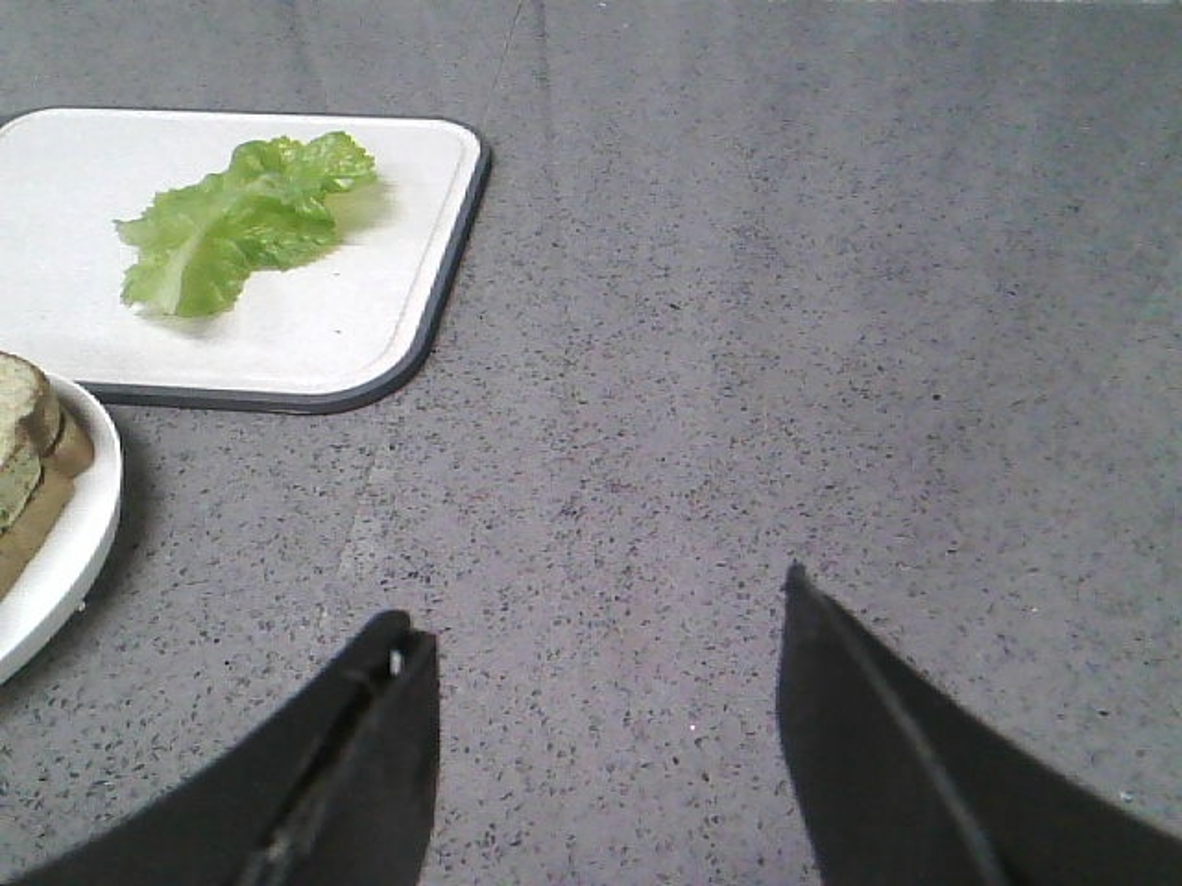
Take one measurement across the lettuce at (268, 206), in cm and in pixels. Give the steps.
True size ≈ 14.2 cm
Edges: (122, 292), (365, 151)
Size in the image = √((365 - 122)² + (292 - 151)²) = 281 px
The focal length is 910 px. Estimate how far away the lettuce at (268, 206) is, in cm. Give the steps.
Distance from the camera = focal length × true size / size in the image = 910 × 14.2 / 281 = 46.0 cm
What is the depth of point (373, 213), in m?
0.490
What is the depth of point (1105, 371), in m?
0.400
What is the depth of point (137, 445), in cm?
38.8
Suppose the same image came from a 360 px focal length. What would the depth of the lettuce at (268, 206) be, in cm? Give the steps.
Distance from the camera = focal length × true size / size in the image = 360 × 14.2 / 281 = 18.2 cm
